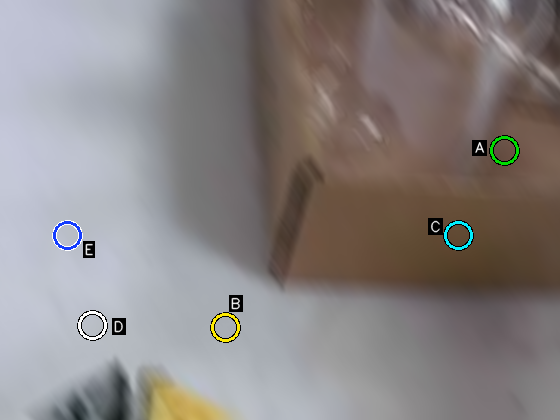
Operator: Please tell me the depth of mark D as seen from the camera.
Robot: 24.9 centimeters
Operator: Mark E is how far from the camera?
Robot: 26.7 centimeters
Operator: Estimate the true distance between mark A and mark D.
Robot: 18.6 centimeters
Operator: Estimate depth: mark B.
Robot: 25.7 centimeters
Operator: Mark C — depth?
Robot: 25.3 centimeters
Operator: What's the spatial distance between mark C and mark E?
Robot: 13.2 centimeters
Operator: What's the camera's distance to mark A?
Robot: 33.4 centimeters
